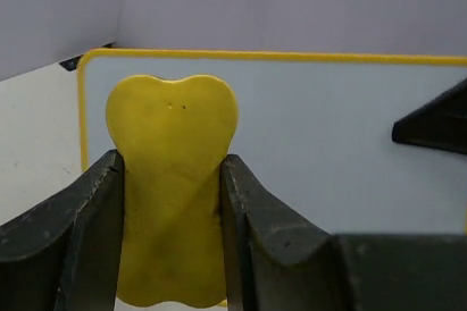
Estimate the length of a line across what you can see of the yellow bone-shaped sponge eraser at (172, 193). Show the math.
True span ≈ 6.7 cm
Edge pixels: (172, 81), (172, 300)
Span in pixels = 300 - 81 = 219 px
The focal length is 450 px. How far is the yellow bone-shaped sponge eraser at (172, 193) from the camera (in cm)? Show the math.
Depth = focal length × true span / span in pixels = 450 × 6.7 / 219 = 13.8 cm
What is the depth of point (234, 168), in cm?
12.5
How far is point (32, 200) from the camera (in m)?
0.602
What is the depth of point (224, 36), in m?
0.801
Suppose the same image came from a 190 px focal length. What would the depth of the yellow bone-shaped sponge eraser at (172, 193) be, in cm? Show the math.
Depth = focal length × true span / span in pixels = 190 × 6.7 / 219 = 5.8 cm
